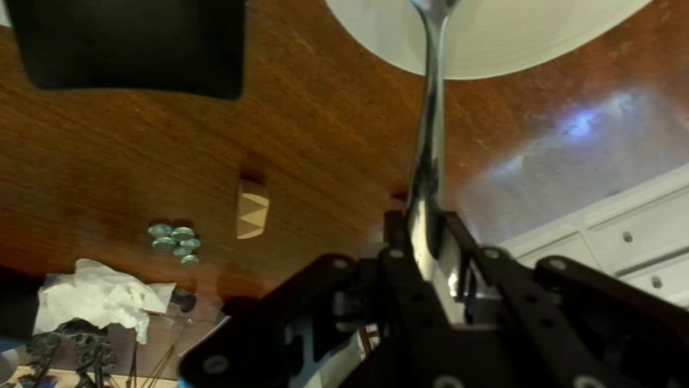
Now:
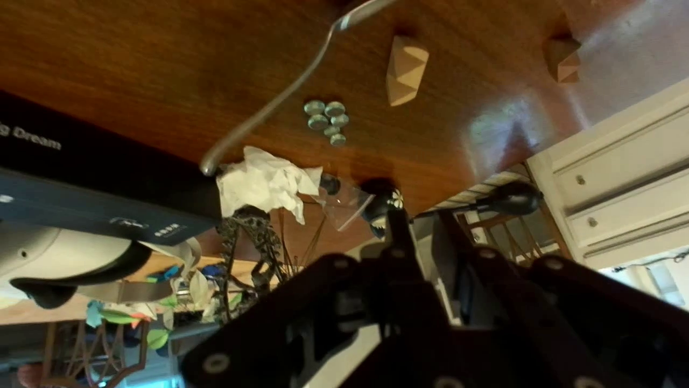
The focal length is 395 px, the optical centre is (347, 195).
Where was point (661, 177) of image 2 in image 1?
hidden
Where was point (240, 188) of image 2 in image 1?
[70, 301]
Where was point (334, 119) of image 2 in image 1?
[183, 242]
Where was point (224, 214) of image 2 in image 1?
[42, 329]
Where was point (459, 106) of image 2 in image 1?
[317, 240]
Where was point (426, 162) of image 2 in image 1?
hidden
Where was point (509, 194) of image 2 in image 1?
hidden
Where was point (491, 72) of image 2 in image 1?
[343, 216]
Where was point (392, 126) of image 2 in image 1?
[250, 252]
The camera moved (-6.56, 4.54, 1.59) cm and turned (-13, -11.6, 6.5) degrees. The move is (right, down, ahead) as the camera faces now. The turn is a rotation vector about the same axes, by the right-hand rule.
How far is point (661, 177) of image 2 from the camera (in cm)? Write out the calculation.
Same point in image 1: hidden, so can't triangulate
Depth ~ 146.2 cm
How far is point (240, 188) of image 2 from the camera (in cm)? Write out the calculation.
Same point in image 1: (70, 301)
Lens distortion: small
Without the rotation = (70, 301) rotated by (13, 11.6, -6.5) degrees = (190, 225)
Parallax in x = 190 - 240 = -50 px
Pixels from centre = 190 - 347 = -157 px
Depth = (focal length * move right - pixels from centre * move ahead) / parallax = (395 * (-6.56) - (-157) * 1.59) / (-50) = (-2591.2 - (-249.63)) / (-50) = -2341.57 / (-50) = 46.8 cm
